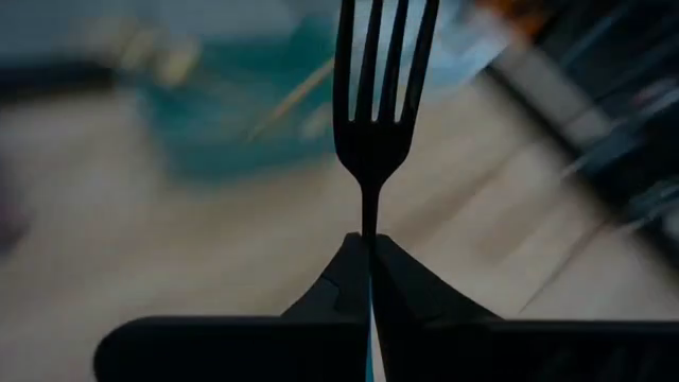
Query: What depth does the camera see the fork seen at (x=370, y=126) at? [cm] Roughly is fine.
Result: 10
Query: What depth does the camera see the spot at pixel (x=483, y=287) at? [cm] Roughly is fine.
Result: 34
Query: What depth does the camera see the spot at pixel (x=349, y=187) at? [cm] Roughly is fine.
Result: 34
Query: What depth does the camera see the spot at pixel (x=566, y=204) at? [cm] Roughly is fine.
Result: 45
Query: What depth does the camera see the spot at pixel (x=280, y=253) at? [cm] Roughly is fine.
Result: 29
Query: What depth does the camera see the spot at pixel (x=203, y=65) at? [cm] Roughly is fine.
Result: 35
